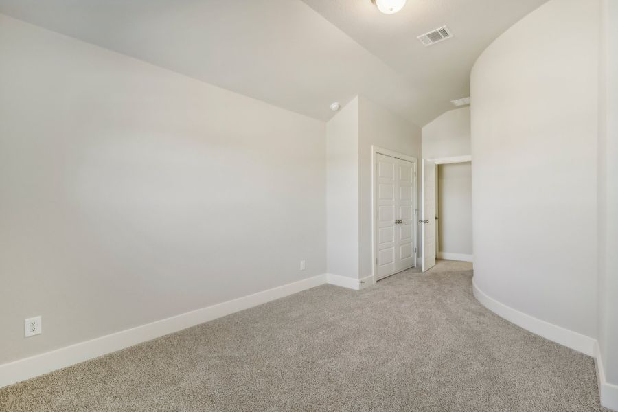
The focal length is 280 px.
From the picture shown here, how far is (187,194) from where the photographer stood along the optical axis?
109 inches

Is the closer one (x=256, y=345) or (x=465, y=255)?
(x=256, y=345)

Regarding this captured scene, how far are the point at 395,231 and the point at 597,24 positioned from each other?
321cm

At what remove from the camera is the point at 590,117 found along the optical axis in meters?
2.10

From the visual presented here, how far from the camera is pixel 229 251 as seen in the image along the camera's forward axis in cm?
311

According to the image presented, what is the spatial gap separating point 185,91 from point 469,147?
4.77m

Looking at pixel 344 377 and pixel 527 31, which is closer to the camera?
pixel 344 377

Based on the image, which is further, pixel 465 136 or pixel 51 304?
pixel 465 136

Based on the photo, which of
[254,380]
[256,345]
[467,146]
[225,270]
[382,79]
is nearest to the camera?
[254,380]

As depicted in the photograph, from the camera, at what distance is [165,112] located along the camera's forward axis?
2.61 m

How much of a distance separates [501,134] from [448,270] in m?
2.71

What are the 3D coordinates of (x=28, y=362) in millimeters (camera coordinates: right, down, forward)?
(-1910, 1064, 1933)

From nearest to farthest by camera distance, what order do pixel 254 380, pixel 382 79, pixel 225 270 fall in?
pixel 254 380
pixel 225 270
pixel 382 79

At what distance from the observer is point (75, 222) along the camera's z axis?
2.14 metres

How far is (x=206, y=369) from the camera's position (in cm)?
201

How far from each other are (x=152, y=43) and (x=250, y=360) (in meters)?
2.65

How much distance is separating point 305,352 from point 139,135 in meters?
2.29

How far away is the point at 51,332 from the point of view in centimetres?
204

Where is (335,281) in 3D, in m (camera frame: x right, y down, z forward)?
(0.38, 1.09, 4.13)

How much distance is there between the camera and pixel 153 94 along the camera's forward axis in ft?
8.32

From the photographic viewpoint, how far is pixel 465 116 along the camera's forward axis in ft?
17.1

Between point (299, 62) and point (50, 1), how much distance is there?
2.00 meters

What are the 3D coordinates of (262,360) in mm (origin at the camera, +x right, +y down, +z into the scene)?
(-345, 1154, 2115)
